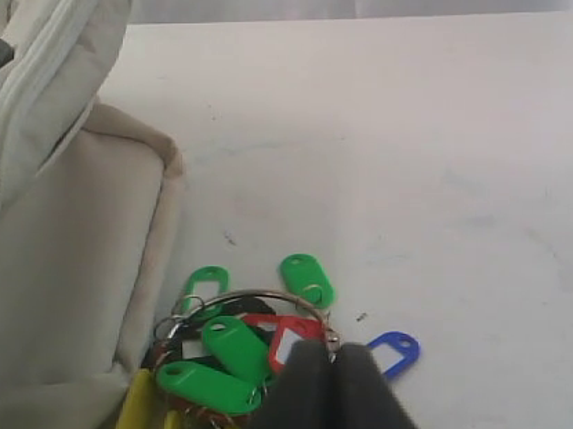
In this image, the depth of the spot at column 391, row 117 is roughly 21 inches.
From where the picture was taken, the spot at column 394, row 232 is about 16 inches away.
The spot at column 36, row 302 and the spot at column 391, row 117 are 12 inches apart.
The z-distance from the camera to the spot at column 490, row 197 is 17 inches.
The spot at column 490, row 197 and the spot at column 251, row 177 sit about 6 inches from each other.
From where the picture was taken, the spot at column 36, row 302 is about 13 inches away.
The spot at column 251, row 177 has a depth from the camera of 19 inches.
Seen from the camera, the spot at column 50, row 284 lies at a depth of 13 inches.
